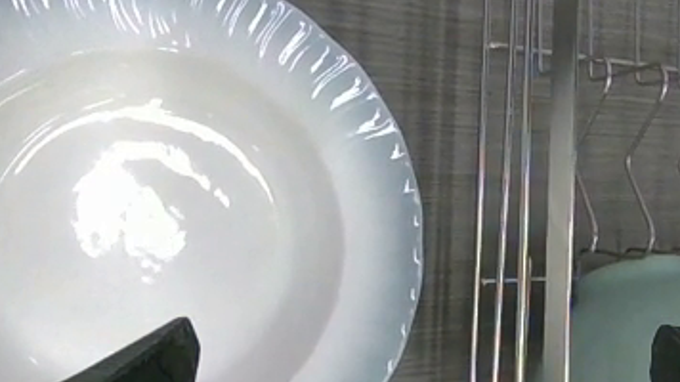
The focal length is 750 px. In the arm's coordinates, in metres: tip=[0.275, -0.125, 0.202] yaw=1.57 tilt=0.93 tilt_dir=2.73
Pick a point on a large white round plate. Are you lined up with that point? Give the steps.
Large white round plate: pixel (96, 146)
Where the gripper would land if it went straight down: (234, 268)
Offset right in the picture ≈ -0.050 m
Offset up in the picture ≈ 0.048 m
Picture right, in the arm's axes = (cos(yaw), sin(yaw)) = (cos(1.57), sin(1.57)) = (0.001, 1.000)
Picture up, in the arm's axes = (-sin(yaw), cos(yaw)) = (-1.000, 0.001)
Move = offset right × picture right + offset up × picture up = -0.050 × (0.001, 1.000) + 0.048 × (-1.000, 0.001) = (-0.048, -0.050) m
New position = tip + move = (0.275, -0.125) + (-0.048, -0.050) = (0.227, -0.175) m
Length of the move = √((-0.048)² + (-0.050)²) = 0.069 m
Lined up (within 0.02 m)? 0.069 ≥ 0.02, so no
